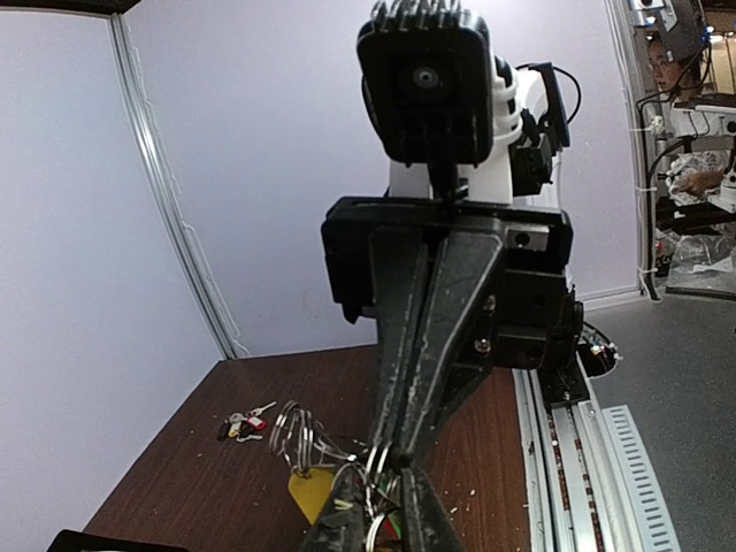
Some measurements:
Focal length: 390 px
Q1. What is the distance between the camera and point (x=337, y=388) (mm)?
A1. About 703 millimeters.

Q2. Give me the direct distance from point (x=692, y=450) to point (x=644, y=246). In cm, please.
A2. About 44.9 centimeters.

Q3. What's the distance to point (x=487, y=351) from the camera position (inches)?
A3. About 5.6 inches.

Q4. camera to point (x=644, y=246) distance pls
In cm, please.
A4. About 65.4 centimeters.

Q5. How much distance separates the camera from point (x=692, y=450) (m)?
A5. About 0.338 meters.

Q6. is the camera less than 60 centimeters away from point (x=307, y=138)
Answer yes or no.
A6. No.

